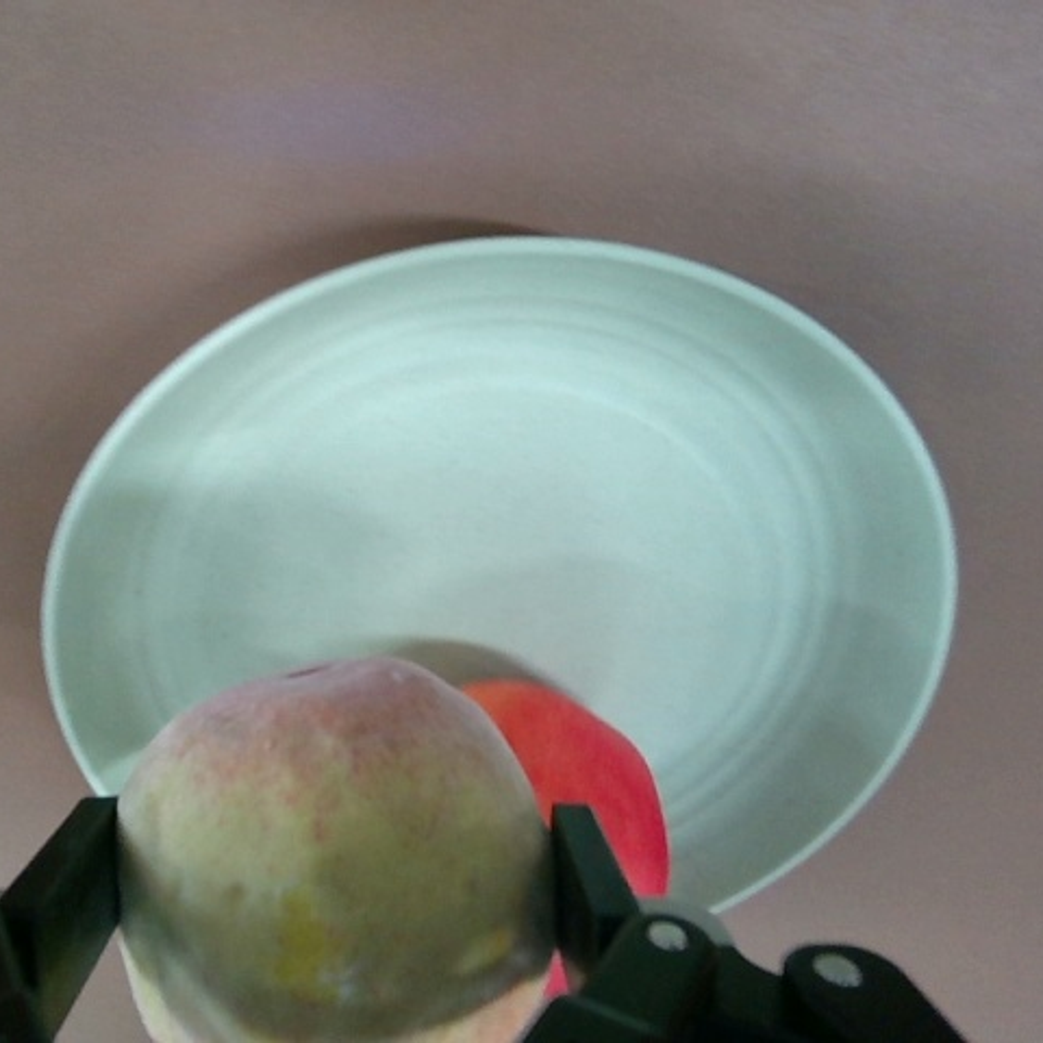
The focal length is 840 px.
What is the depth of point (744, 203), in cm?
18.4
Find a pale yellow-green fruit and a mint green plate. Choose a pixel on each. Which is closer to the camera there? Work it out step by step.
Pale yellow-green fruit: at (337, 868), depth ≈ 12.6 cm
Mint green plate: at (579, 461), depth ≈ 21.0 cm
Depths: 12.6 < 21.0
Closer to the camera: pale yellow-green fruit
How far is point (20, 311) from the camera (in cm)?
19.2
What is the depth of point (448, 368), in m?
0.196
